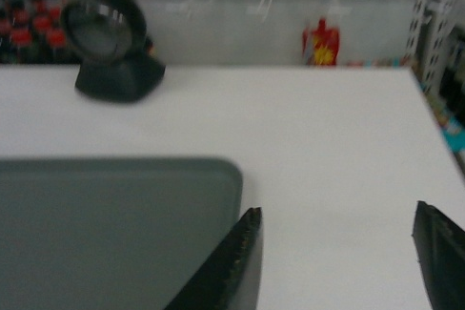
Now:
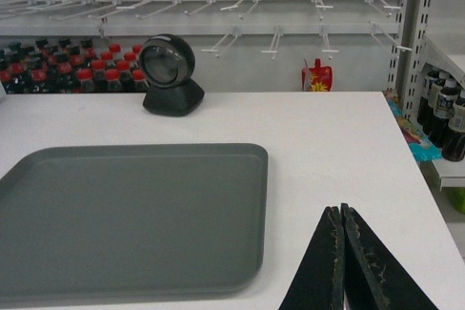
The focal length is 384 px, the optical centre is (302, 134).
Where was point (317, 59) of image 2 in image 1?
[322, 20]
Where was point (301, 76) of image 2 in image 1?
[302, 41]
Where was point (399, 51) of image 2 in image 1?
[423, 9]
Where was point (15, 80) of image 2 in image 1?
out of view
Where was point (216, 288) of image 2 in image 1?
out of view
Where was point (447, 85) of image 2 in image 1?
out of view
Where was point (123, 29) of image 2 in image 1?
out of view
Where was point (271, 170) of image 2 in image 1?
[248, 200]
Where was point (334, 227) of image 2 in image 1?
on the gripper
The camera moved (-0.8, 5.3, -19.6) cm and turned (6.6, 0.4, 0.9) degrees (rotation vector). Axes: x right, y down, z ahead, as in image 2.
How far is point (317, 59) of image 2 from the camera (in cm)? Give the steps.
In image 1: (322, 20)
Lens distortion: small
With the camera's turn undone = (322, 20) rotated by (-6.6, -0.4, -0.9) degrees = (317, 66)
Disparity in y = 66 - 59 = 7 px, too small to triangulate
Depth ≈ 116.0 cm
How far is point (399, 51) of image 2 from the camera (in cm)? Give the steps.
In image 1: (423, 9)
Lens distortion: small
With the camera's turn undone = (423, 9) rotated by (-6.6, -0.4, -0.9) degrees = (415, 55)
Disparity in x = 415 - 399 = 16 px
Pixels from centre = 415 - 302 = 113 px
Depth = (focal length · move right - pixels from centre · move ahead) / disparity = (384 · (-0.8) - 113 · (-19.6)) / 16 = (-307.2 - (-2214.8)) / 16 = 1907.6 / 16 = 119.2 cm
